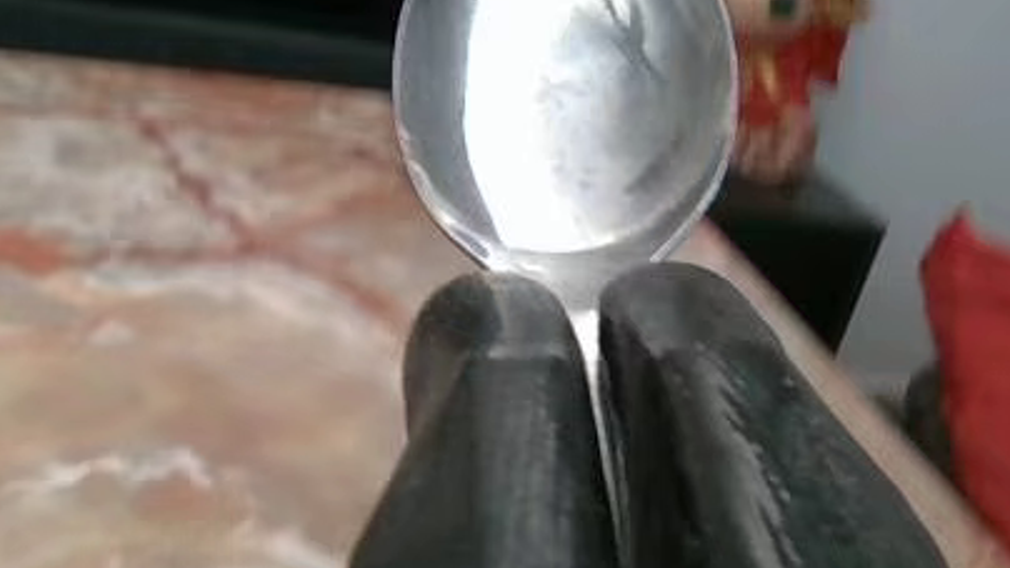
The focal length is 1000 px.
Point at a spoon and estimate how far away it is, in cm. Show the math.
Pixel: (568, 66)
Edge pixels: (395, 49), (708, 200)
Apparent size = sqrt((708 - 395)^2 + (200 - 49)^2) = 348 px
Physical size ≈ 4.2 cm
Distance = focal length * physical size / apparent size = 1000 * 4.2 / 348 = 12.1 cm
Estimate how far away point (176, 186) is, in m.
0.600
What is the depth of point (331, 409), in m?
0.412
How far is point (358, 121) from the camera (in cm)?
77.8
